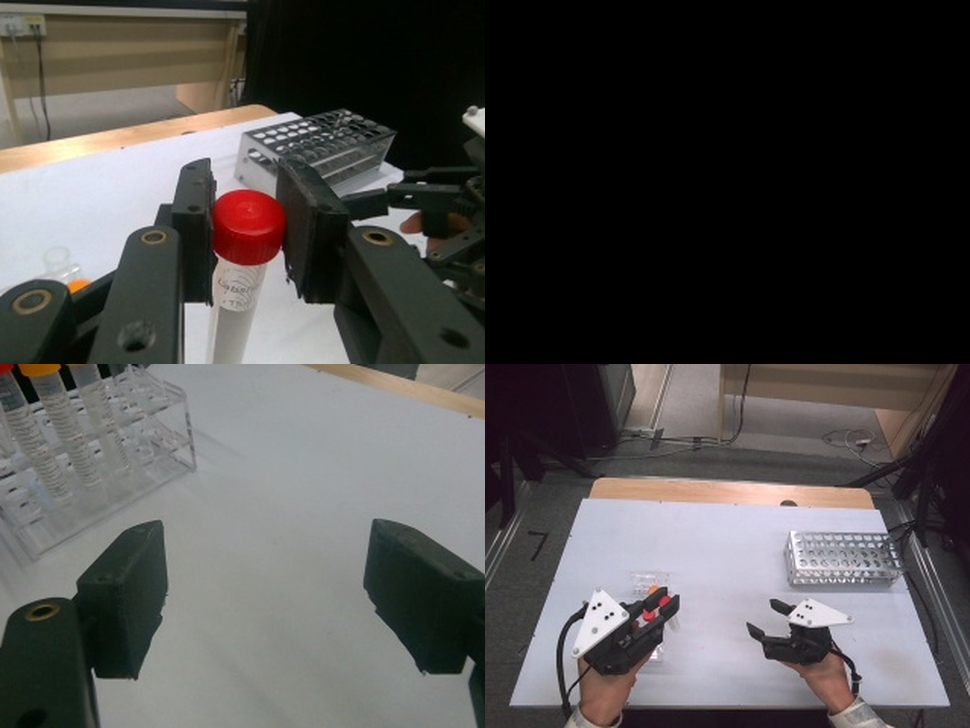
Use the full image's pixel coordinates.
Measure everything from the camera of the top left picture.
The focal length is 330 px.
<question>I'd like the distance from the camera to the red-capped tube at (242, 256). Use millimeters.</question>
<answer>About 95 millimeters.</answer>
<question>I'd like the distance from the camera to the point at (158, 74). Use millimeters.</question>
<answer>About 1699 millimeters.</answer>
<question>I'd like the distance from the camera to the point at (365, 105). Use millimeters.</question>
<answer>About 1225 millimeters.</answer>
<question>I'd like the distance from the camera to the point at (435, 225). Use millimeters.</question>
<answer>About 276 millimeters.</answer>
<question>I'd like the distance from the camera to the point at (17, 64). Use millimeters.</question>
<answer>About 1284 millimeters.</answer>
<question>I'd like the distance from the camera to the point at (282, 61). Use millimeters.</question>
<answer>About 1528 millimeters.</answer>
